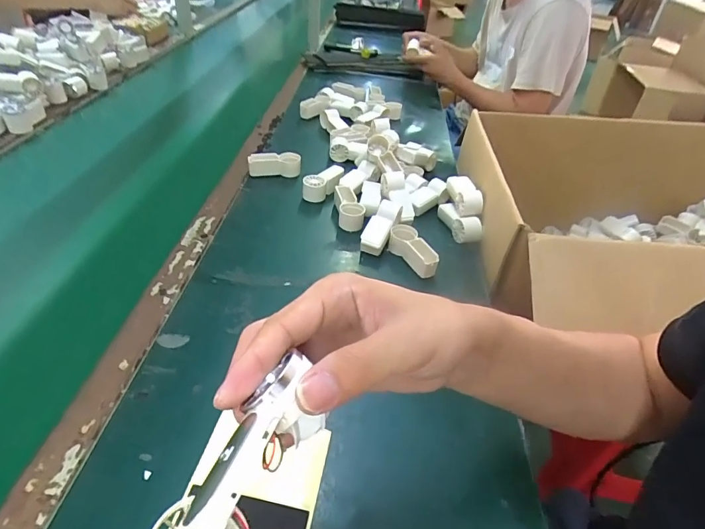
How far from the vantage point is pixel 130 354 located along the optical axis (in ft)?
1.518

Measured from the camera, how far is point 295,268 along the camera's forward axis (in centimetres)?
59.6

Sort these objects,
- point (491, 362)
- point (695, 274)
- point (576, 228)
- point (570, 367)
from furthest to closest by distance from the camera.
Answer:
point (576, 228) > point (695, 274) > point (570, 367) > point (491, 362)

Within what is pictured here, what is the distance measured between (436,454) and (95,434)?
1.034ft

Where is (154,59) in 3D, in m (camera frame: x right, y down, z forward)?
(-0.739, -0.761, 1.608)

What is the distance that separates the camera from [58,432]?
1.273ft

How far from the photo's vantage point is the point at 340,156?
2.892 feet

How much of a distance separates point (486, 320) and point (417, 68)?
4.518ft

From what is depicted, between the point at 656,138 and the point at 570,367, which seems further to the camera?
the point at 656,138

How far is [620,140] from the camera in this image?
3.016 ft

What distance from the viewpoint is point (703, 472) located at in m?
0.278

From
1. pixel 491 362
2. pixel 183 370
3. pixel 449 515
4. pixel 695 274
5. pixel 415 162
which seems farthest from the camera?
pixel 415 162

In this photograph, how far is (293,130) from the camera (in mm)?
1010

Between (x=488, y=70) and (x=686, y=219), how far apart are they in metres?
0.834

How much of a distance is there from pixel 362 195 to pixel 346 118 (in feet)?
1.346

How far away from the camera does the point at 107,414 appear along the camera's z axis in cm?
40.7

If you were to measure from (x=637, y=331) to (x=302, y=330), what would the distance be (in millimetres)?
505

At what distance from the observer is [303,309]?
0.227 m

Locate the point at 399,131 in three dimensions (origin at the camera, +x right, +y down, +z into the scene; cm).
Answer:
(10.9, -30.7, 99.7)

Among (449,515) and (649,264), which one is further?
(649,264)

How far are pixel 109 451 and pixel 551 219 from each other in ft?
3.346

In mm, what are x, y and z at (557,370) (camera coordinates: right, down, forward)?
(149, 77, 313)

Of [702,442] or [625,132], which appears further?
[625,132]
